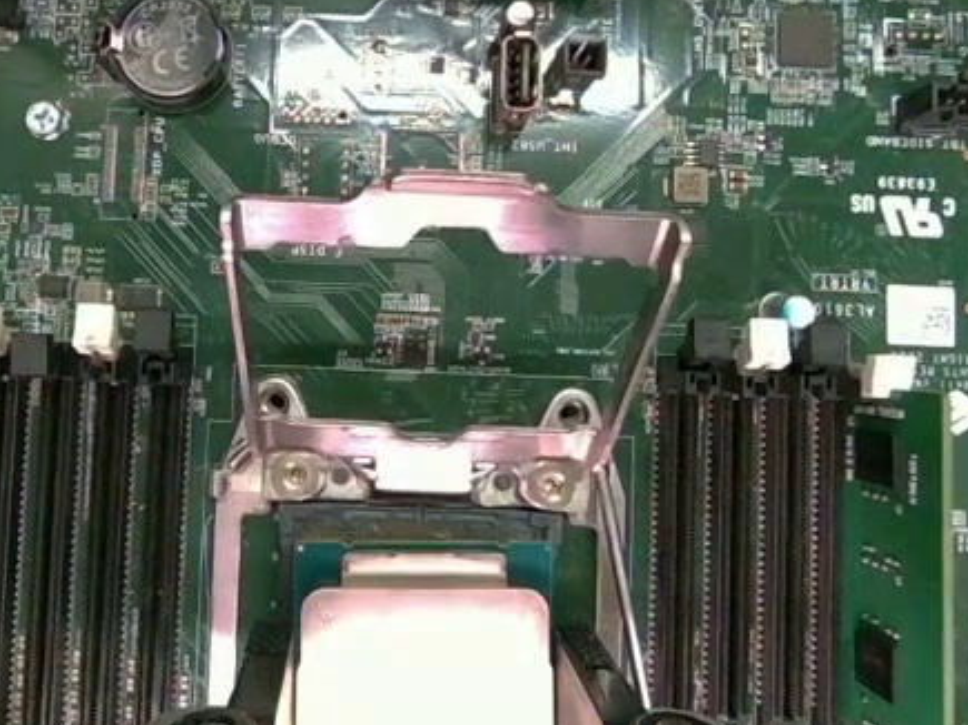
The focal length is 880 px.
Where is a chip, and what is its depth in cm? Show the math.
Position in the image: (806, 41)
Endpoints: (777, 40), (835, 40)
Apparent size = 835 - 777 = 58 px
Actual size ≈ 1.1 cm
Depth = focal length × actual size / apparent size = 880 × 1.1 / 58 = 16.7 cm
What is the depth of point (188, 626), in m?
0.161
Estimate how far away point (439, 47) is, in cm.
17.1
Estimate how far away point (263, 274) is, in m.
0.168
